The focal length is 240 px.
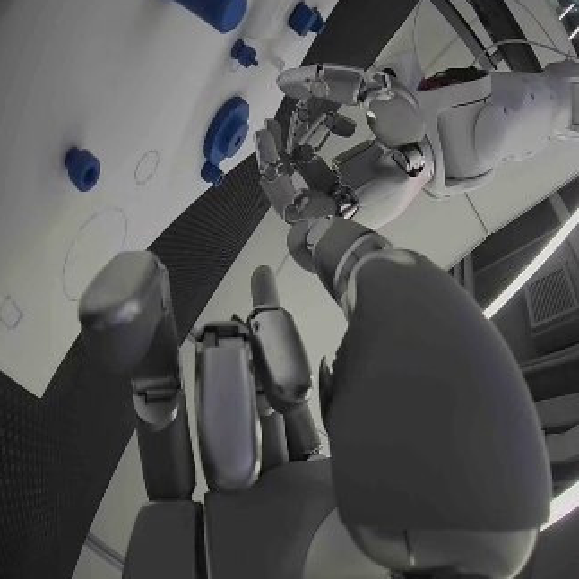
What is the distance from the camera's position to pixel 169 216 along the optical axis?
244 mm

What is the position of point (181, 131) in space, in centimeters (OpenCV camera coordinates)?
(-8.9, -10.2, 17.3)

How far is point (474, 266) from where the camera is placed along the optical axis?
3116mm

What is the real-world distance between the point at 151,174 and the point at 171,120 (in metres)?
0.038

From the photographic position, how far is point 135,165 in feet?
0.474

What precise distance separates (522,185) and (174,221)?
196.7cm

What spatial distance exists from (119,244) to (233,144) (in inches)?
5.39

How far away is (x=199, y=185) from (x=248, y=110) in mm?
90

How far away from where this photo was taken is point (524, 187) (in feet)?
3.603

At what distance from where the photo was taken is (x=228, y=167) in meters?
0.336

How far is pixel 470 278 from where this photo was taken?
9.741 feet

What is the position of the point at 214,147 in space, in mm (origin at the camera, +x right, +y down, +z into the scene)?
(-76, -111, 220)

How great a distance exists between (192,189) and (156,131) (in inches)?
4.66

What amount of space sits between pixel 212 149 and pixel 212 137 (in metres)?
0.011

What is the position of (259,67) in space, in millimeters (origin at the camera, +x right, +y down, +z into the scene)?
(-36, -177, 207)

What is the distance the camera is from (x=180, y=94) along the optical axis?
141 mm

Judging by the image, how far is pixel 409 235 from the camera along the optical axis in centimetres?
150.0

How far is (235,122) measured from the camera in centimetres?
22.5
